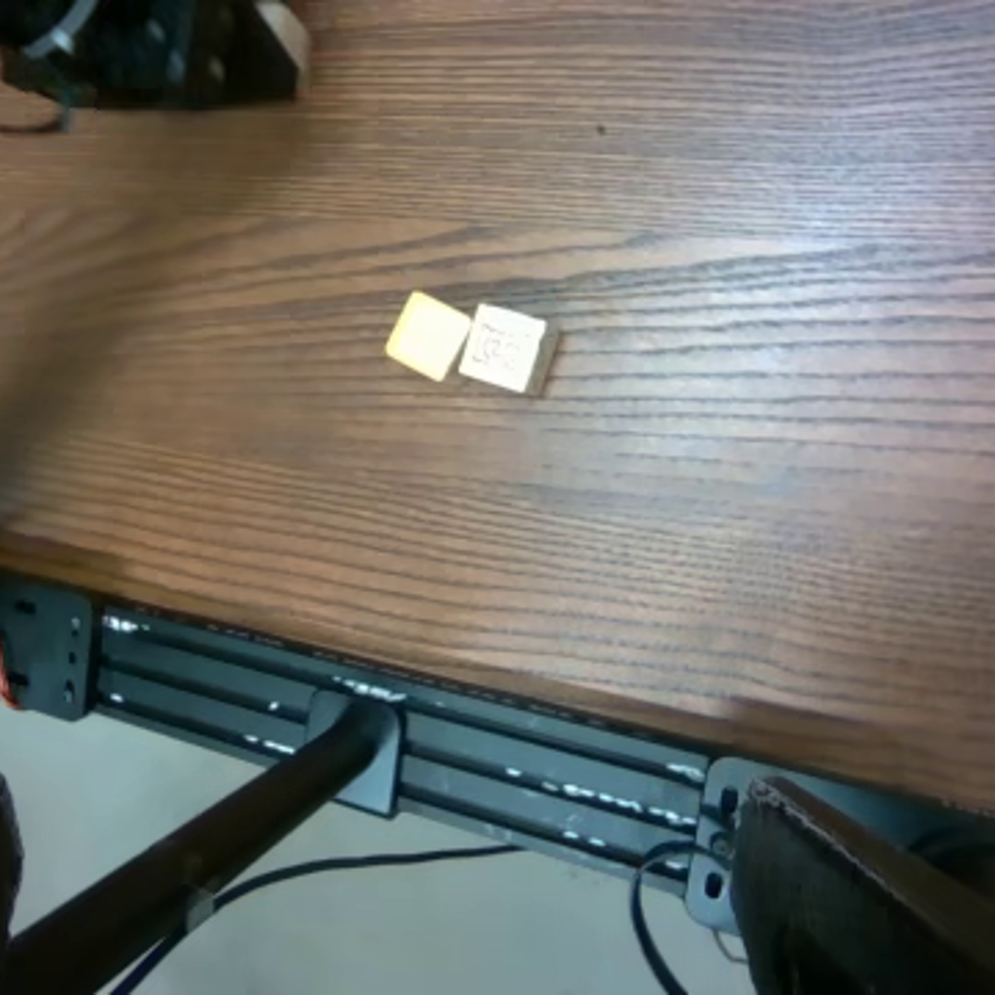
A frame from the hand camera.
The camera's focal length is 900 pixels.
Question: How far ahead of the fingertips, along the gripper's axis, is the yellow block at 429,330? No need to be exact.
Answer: 0.30 m.

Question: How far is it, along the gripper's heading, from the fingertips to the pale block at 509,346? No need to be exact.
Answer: 0.29 m.

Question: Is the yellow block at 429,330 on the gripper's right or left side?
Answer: Right.

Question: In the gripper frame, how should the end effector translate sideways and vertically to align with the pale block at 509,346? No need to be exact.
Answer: Right 0.05 m and down 0.03 m.

